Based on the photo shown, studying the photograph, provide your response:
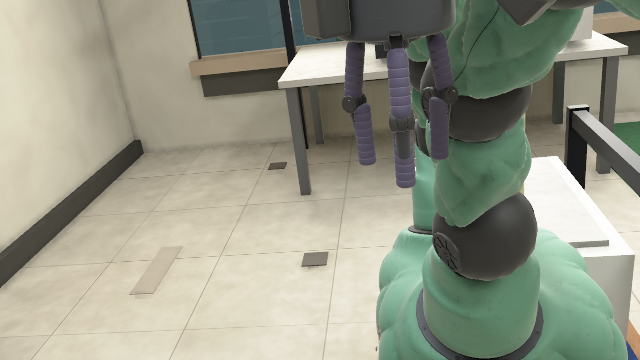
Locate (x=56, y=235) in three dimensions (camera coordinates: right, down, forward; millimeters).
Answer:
(-1564, 329, 3420)

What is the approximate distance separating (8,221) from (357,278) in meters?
1.921

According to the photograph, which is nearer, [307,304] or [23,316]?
[307,304]

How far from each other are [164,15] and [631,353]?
3.794 meters

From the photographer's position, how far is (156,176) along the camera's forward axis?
13.618 feet

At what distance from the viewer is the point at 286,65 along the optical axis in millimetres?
4216

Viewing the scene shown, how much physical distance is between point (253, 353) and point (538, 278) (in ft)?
5.490

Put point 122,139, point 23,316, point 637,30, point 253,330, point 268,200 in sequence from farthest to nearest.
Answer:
point 122,139, point 637,30, point 268,200, point 23,316, point 253,330

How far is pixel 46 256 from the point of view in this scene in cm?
317.9

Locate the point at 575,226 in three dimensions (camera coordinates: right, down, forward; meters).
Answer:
(0.601, 0.109, 1.356)

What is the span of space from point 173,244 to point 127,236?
1.134 feet

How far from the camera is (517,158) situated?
22.45 inches

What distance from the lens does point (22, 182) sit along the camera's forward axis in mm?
3235

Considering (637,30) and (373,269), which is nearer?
(373,269)

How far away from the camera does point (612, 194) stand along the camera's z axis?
304.2 cm

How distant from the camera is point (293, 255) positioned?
112.48 inches

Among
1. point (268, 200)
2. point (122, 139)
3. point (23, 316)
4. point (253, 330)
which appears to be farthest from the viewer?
point (122, 139)

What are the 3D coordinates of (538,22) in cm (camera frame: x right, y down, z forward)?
(15.8, -11.4, 41.8)

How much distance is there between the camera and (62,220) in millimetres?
3494

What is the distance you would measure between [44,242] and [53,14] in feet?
4.783

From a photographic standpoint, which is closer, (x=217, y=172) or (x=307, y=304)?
(x=307, y=304)

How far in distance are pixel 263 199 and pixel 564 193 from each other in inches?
88.60

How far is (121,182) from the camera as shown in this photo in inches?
162.37
